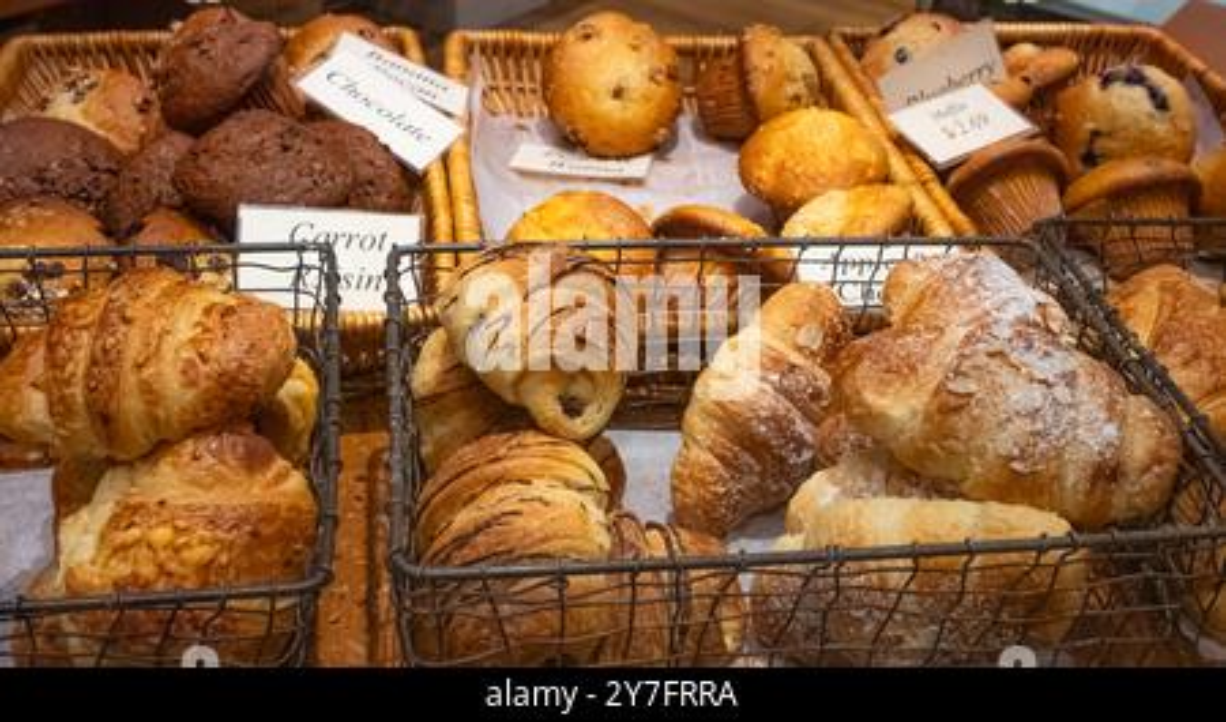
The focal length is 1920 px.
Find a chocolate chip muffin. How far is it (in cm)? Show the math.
Location: (260, 167)
Endpoints: (175, 173), (347, 164)
Span in the image = sqrt((347 - 175)^2 + (173 - 164)^2) = 172 px
Actual span: about 9.5 cm
Distance = focal length * actual span / span in the image = 1920 * 9.5 / 172 = 106.0 cm
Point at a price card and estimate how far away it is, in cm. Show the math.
Location: (336, 232)
Endpoints: (238, 241), (420, 235)
Span in the image = sqrt((420 - 238)^2 + (241 - 235)^2) = 182 px
Actual span: about 9.8 cm
Distance = focal length * actual span / span in the image = 1920 * 9.8 / 182 = 103.4 cm
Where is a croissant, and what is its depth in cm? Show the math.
Location: (1003, 399)
Endpoints: (881, 331), (1170, 497)
Span in the image = sqrt((1170 - 881)^2 + (497 - 331)^2) = 333 px
Actual span: about 14.4 cm
Distance = focal length * actual span / span in the image = 1920 * 14.4 / 333 = 83.0 cm
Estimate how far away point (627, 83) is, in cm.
121.9
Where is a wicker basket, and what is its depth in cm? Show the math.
Location: (524, 102)
Endpoints: (448, 74), (905, 151)
Span in the image = sqrt((905 - 448)^2 + (151 - 74)^2) = 463 px
Actual span: about 31.3 cm
Distance = focal length * actual span / span in the image = 1920 * 31.3 / 463 = 129.8 cm
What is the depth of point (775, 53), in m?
1.222
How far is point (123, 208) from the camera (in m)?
1.074
